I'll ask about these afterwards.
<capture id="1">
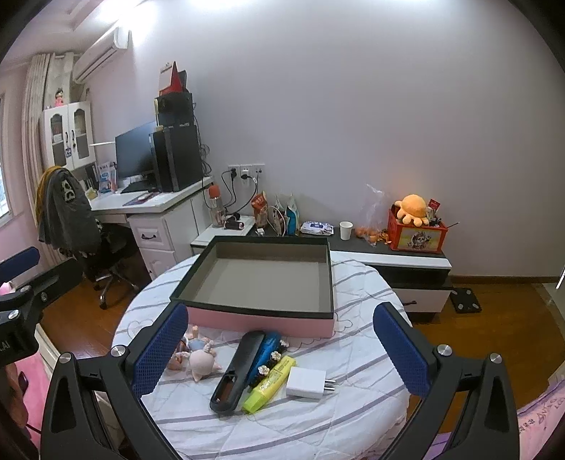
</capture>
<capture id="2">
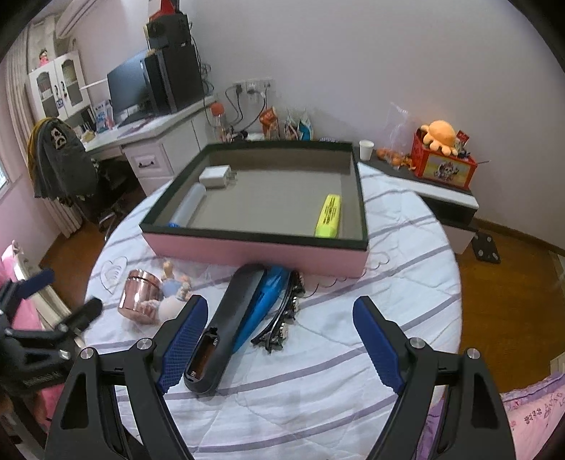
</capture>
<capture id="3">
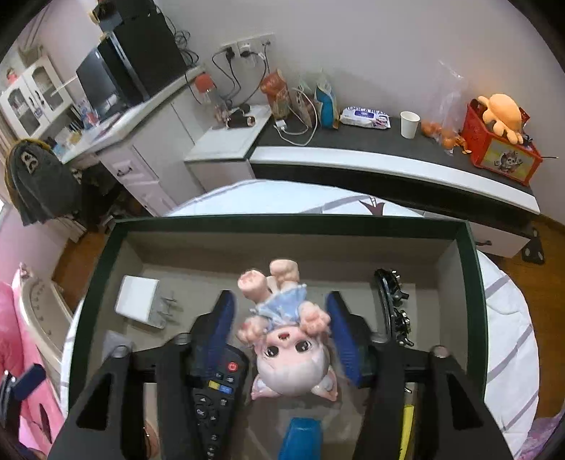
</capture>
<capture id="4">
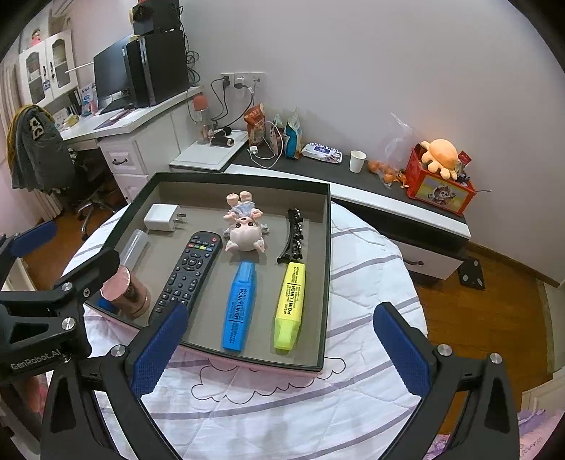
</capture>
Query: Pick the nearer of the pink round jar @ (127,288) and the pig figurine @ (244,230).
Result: The pink round jar.
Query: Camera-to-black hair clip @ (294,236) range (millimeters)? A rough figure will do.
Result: 289 mm.
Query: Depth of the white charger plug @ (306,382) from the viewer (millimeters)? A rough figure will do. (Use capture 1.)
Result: 237 mm.
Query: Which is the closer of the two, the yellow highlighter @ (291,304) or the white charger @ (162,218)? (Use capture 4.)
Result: The yellow highlighter.
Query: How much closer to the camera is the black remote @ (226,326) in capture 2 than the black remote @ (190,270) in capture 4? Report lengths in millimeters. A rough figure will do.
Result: 57 mm.
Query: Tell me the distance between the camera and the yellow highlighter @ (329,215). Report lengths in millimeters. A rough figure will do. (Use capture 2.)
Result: 286 mm.
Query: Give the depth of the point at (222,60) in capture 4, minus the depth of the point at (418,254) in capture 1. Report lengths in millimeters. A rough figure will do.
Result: -186 mm.
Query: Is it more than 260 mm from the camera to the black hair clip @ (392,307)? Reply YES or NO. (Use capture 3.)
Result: NO.
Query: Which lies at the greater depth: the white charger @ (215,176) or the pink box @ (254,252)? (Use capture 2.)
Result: The white charger.
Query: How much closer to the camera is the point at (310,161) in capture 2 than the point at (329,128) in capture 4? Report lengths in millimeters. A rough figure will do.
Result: 602 mm.
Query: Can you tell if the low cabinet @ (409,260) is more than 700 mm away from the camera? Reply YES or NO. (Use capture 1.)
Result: YES.
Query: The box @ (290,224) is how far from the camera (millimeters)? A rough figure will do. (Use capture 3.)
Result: 128 mm.
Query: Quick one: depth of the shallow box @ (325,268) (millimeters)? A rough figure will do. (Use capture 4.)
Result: 216 mm.
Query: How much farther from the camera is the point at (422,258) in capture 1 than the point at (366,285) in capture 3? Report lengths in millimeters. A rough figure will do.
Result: 870 mm.
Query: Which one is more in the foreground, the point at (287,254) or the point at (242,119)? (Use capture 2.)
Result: The point at (287,254).
